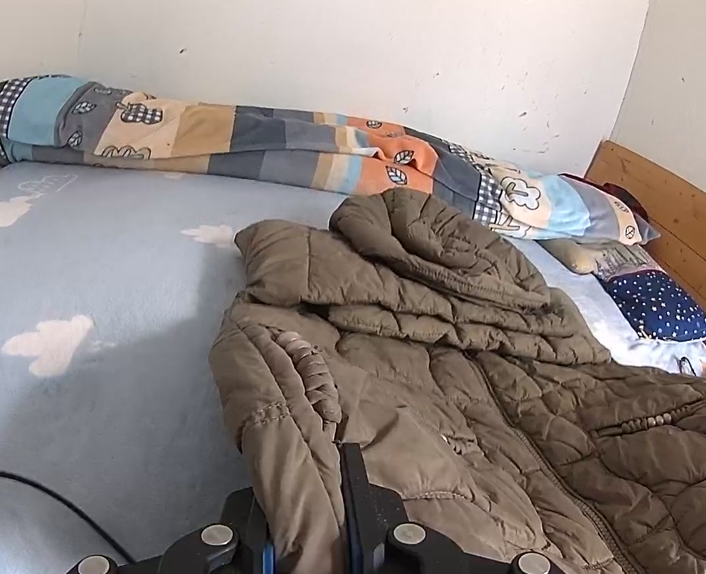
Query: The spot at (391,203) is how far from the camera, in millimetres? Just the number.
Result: 550
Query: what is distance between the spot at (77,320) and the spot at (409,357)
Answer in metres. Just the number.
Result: 0.338
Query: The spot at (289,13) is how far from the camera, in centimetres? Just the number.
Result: 105.1
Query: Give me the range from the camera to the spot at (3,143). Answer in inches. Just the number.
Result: 24.4
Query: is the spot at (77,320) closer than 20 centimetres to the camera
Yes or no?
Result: No
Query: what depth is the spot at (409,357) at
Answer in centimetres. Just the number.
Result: 37.8
